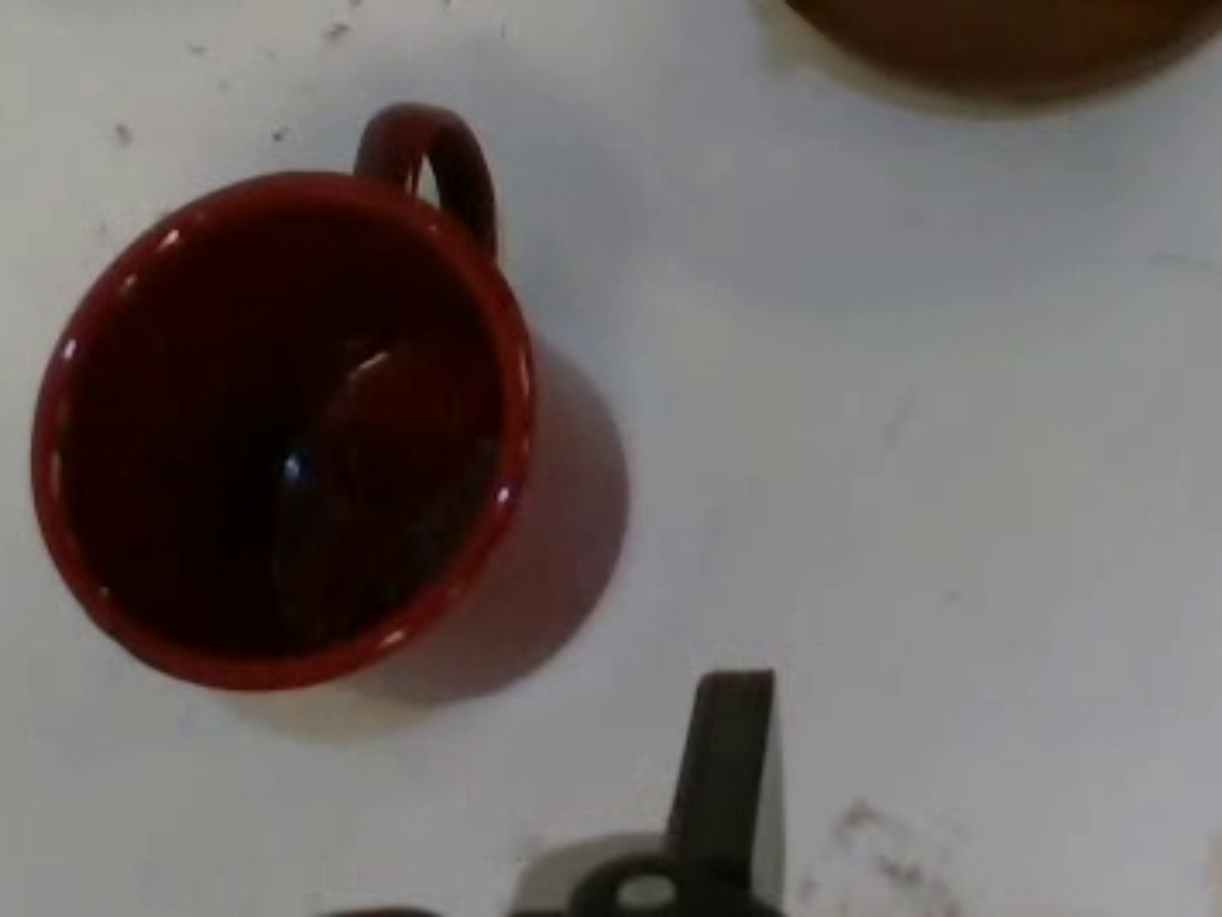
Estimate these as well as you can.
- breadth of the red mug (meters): 0.104
